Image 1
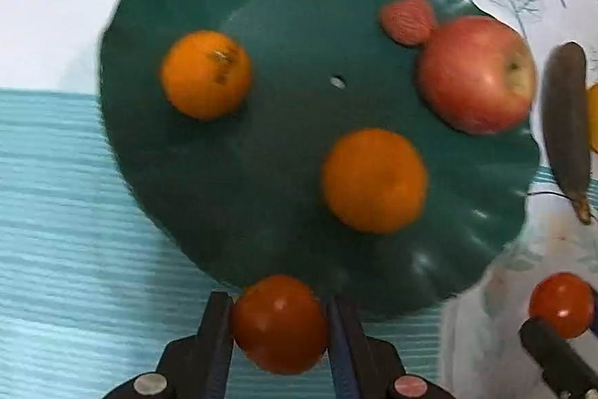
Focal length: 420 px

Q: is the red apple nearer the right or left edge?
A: right
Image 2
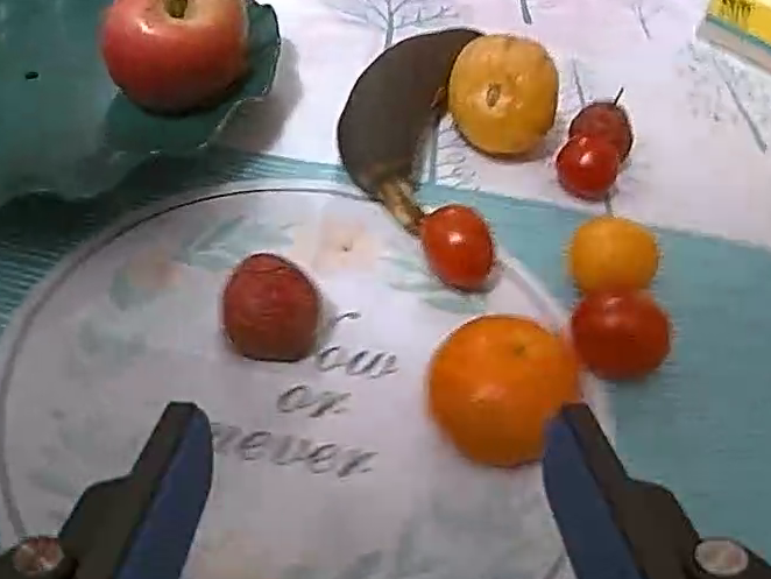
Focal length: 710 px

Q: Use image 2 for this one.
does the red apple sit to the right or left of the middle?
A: left
